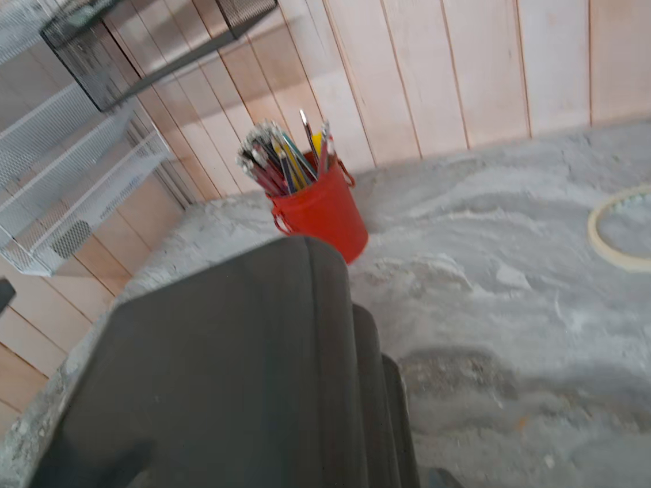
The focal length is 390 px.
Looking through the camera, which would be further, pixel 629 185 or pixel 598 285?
pixel 629 185

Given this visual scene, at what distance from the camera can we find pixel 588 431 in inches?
10.69

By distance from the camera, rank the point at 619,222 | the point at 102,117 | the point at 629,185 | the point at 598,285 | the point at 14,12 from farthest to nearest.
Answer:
1. the point at 102,117
2. the point at 14,12
3. the point at 629,185
4. the point at 619,222
5. the point at 598,285

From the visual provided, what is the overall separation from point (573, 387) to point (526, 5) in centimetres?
39.7

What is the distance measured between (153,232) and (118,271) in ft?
0.383

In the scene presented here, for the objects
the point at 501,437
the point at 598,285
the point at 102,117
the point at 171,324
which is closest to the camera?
the point at 171,324

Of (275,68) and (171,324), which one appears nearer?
(171,324)

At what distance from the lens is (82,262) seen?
28.84 inches

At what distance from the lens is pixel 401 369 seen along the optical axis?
0.365m

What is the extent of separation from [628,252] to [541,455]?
0.192 m

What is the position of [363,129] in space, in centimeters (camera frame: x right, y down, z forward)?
(5.8, -17.1, 65.2)

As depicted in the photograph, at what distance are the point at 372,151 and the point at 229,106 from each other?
0.278m

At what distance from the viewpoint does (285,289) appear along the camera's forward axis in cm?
22.3

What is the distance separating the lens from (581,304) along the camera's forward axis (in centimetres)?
34.1

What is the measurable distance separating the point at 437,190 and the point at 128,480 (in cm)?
47.8

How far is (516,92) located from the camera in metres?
0.534

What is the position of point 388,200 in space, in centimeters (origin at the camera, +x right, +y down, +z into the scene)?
(8.8, -5.7, 57.7)

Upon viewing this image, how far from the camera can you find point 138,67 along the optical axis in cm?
73.2

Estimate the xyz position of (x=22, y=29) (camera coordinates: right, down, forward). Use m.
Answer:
(-0.485, -0.318, 0.603)

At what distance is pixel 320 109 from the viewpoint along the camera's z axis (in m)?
0.661

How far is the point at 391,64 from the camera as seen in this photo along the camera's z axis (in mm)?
575

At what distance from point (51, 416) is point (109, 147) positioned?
451 mm

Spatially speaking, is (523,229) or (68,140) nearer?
(523,229)
